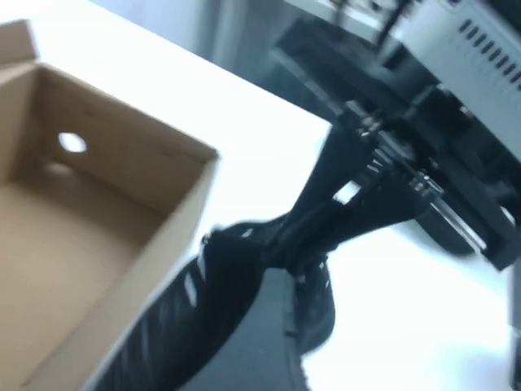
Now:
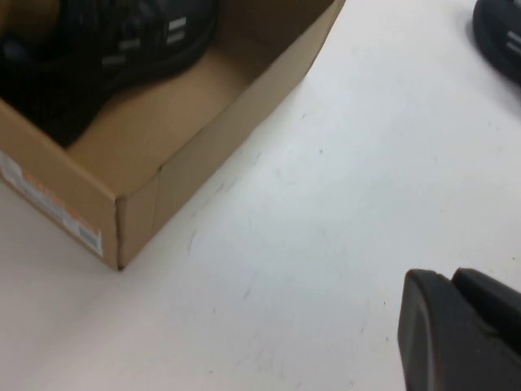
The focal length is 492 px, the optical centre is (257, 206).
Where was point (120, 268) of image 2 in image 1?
out of view
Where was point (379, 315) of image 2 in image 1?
out of view
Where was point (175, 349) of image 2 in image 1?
out of view
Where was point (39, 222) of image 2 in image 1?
out of view
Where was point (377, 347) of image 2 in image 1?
out of view
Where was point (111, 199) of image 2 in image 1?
out of view
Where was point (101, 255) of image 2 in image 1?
out of view
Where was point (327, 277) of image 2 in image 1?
out of view
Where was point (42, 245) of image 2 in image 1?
out of view
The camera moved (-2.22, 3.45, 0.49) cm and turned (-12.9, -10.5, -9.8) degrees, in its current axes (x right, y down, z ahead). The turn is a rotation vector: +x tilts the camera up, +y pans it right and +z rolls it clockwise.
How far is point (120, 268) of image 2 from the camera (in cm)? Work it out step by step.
Match in image 1: out of view, so can't triangulate
Estimated depth ~ 41.4 cm
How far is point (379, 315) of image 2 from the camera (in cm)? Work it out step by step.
Match in image 1: out of view, so can't triangulate
Estimated depth ~ 45.6 cm
